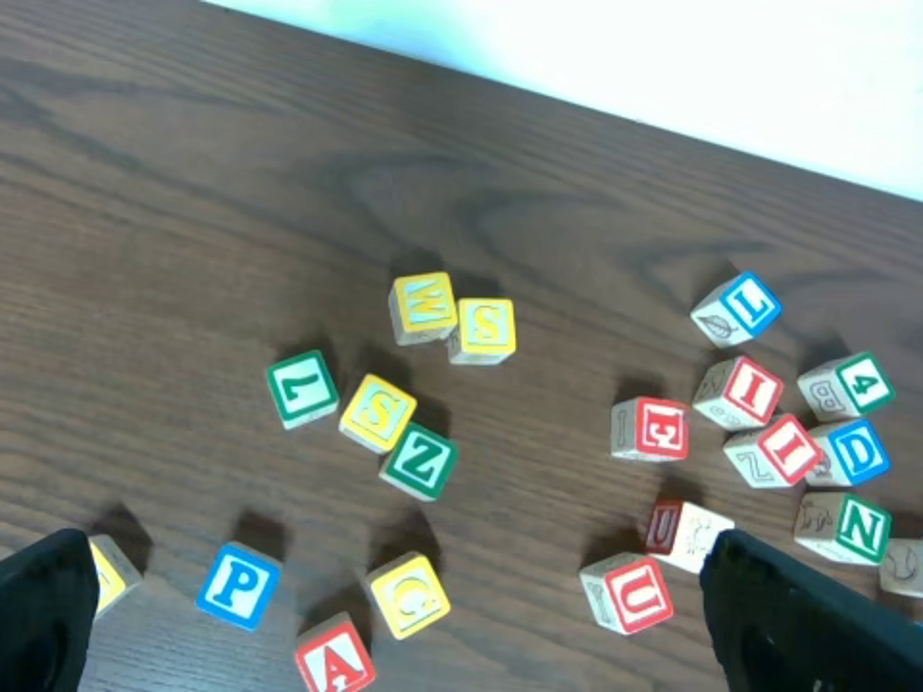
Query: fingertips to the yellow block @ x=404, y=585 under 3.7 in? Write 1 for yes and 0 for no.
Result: 0
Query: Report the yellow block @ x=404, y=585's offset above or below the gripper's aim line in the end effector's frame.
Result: Down 161 mm.
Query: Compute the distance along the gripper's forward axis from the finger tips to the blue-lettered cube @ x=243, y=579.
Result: 141 mm.
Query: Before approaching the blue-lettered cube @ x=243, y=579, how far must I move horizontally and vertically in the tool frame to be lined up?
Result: Left 70 mm and down 152 mm.
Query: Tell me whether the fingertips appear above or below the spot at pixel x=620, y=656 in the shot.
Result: Above.
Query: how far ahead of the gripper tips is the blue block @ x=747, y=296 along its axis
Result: 267 mm.
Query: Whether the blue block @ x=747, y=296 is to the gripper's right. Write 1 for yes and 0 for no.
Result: 1
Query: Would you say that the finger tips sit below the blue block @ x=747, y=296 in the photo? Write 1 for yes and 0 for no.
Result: 1.
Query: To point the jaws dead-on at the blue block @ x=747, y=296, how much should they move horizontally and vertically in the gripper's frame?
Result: Right 205 mm and down 61 mm.
